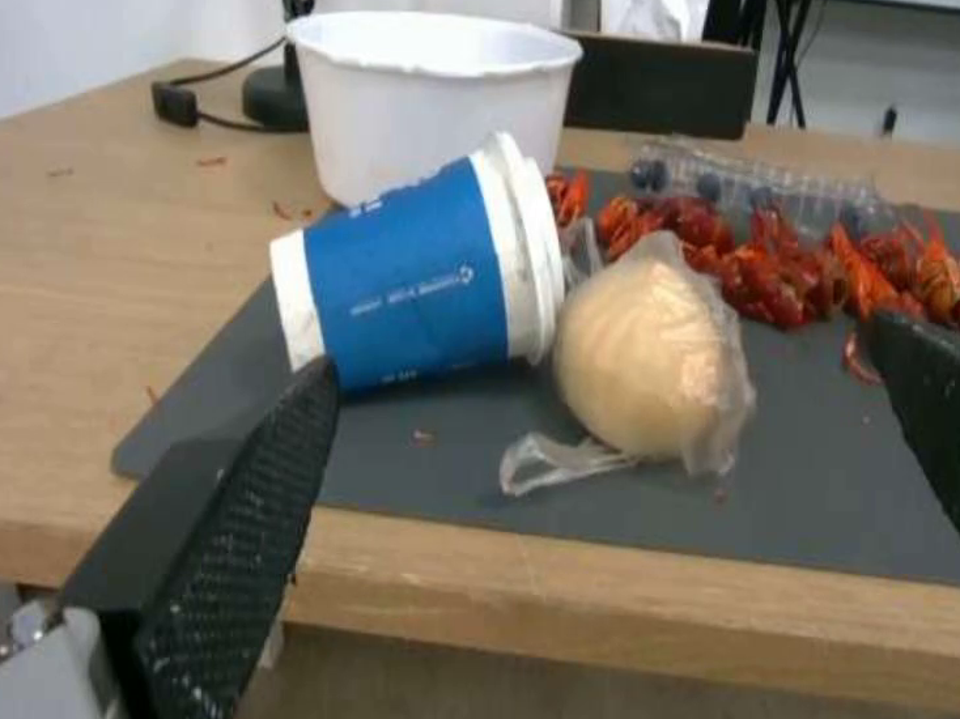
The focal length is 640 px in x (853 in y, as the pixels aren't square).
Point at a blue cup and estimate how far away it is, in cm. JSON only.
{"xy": [417, 264], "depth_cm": 28.2}
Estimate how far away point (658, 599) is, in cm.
22.6
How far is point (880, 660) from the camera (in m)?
0.219
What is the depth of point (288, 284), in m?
0.278
